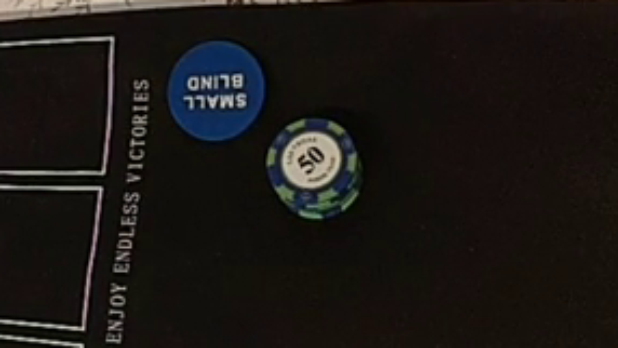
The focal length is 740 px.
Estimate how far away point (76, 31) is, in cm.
37.4
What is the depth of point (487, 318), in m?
0.30
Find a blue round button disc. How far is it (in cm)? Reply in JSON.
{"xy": [217, 76], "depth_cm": 35.1}
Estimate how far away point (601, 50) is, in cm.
31.4
